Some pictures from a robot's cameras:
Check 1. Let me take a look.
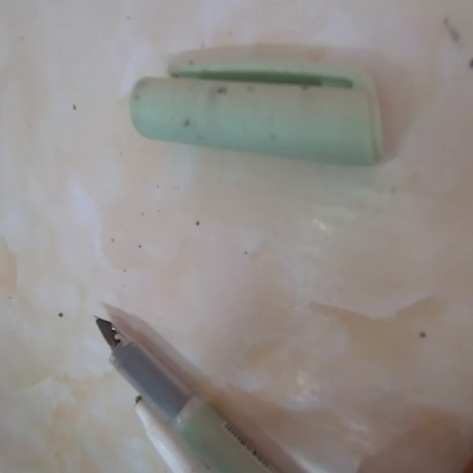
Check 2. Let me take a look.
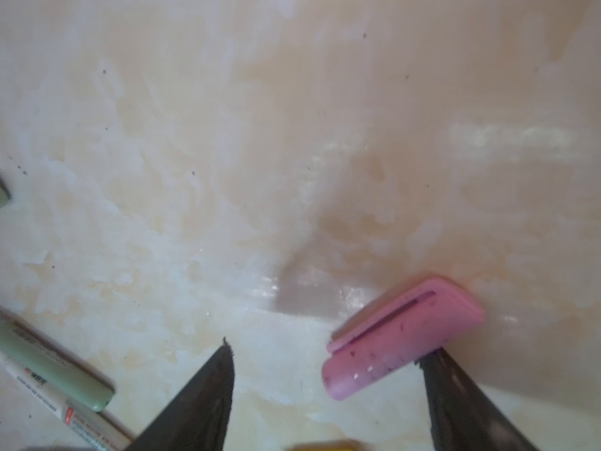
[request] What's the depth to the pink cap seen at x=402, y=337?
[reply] About 9.0 cm.
